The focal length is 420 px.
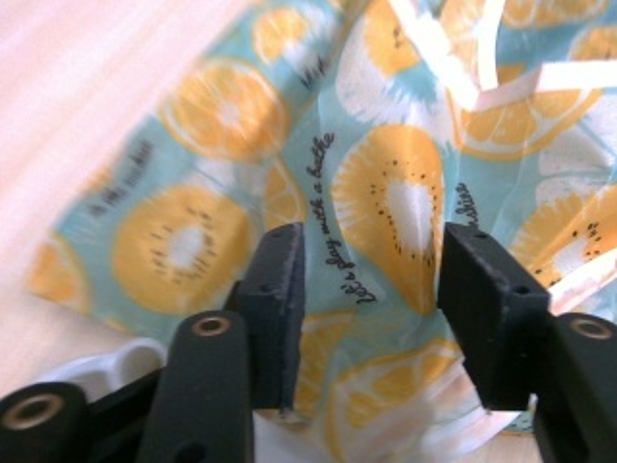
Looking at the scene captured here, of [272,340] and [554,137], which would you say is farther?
[554,137]

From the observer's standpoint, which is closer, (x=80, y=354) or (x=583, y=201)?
(x=583, y=201)

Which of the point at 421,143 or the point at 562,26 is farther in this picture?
the point at 562,26

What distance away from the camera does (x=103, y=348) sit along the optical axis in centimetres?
15.7

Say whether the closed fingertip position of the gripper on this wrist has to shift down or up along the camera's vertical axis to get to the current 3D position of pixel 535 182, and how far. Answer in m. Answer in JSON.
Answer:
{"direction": "up", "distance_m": 0.021}

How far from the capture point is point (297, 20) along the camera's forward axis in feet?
0.663

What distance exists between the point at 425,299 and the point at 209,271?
0.266 feet

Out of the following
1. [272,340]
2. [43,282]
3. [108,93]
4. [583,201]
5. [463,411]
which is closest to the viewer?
[272,340]

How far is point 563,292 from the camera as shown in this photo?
0.336 ft

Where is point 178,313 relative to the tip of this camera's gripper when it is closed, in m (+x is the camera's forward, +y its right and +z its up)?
(0.031, -0.061, -0.020)

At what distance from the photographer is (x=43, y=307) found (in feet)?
0.523

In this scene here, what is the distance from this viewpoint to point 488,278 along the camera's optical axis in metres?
0.074

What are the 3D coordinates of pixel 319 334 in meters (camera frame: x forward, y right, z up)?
(0.104, 0.003, -0.026)

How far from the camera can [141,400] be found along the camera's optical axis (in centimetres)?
6.7

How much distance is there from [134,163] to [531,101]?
14.1cm

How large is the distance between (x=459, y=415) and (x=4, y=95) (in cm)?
21.2

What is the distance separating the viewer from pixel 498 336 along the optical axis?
70mm

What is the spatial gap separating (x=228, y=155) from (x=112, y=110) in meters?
0.060

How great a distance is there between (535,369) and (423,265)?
32 millimetres

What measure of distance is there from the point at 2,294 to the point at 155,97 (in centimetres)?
9.9

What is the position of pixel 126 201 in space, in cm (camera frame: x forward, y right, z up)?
(15.6, -6.5, 1.1)

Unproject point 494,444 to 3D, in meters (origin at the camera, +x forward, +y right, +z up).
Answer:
(0.154, 0.071, -0.081)

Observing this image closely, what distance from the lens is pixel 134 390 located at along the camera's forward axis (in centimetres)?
6.6

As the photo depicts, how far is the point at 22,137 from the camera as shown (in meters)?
0.180

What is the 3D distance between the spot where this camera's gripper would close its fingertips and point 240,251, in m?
0.057

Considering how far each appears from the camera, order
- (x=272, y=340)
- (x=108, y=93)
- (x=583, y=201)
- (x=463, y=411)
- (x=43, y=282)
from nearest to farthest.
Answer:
(x=272, y=340)
(x=463, y=411)
(x=583, y=201)
(x=43, y=282)
(x=108, y=93)

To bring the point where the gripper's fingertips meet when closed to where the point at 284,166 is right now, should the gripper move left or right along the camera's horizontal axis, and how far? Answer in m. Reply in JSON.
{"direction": "left", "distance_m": 0.024}
